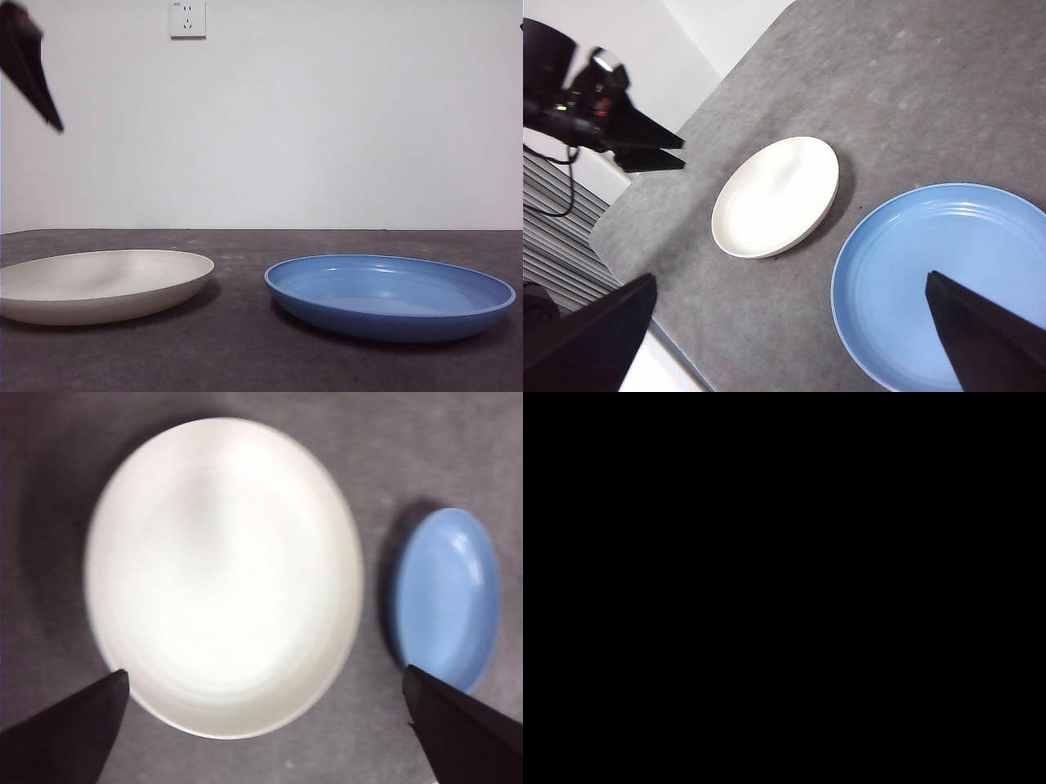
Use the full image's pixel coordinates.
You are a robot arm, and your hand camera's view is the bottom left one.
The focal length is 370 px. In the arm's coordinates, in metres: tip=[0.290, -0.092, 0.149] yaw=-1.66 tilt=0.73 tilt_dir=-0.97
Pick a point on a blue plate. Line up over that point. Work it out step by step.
Blue plate: pixel (447, 596)
Where the gripper would land: (154, 651)
Error right in the picture ≈ 0.327 m
Error up in the picture ≈ 0.044 m
Picture right, in the arm's axes = (cos(yaw), sin(yaw)) = (cos(-1.66), sin(-1.66)) = (-0.089, -0.996)
Picture up, in the arm's axes = (-sin(yaw), cos(yaw)) = (0.996, -0.089)
Move = error right × picture right + error up × picture up = 0.327 × (-0.089, -0.996) + 0.044 × (0.996, -0.089) = (0.015, -0.330) m
Target = tip + move = (0.290, -0.092) + (0.015, -0.330) = (0.305, -0.422) m
Distance to move = √(0.015² + (-0.330)²) = 0.330 m
Already lined up (within 0.02 m)? 0.330 ≥ 0.02, so no
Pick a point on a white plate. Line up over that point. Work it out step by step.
White plate: pixel (226, 576)
Where the gripper would land: (154, 651)
Error right in the picture ≈ 0.050 m
Error up in the picture ≈ 0.050 m
Picture right, in the arm's axes = (cos(yaw), sin(yaw)) = (cos(-1.66), sin(-1.66)) = (-0.089, -0.996)
Picture up, in the arm's axes = (-sin(yaw), cos(yaw)) = (0.996, -0.089)
Move = error right × picture right + error up × picture up = 0.050 × (-0.089, -0.996) + 0.050 × (0.996, -0.089) = (0.045, -0.054) m
Target = tip + move = (0.290, -0.092) + (0.045, -0.054) = (0.335, -0.146) m
Distance to move = √(0.045² + (-0.054)²) = 0.070 m
Already lined up (within 0.02 m)? 0.070 ≥ 0.02, so no
